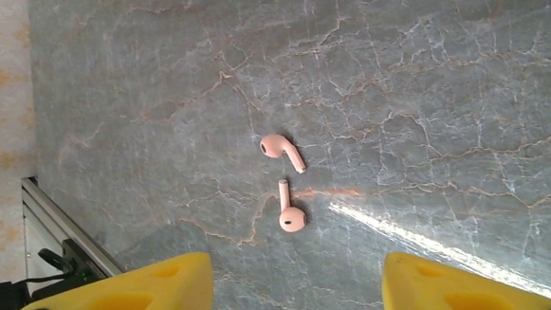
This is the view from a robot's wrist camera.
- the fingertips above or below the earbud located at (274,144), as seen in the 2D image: below
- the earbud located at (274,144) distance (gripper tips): 6 inches
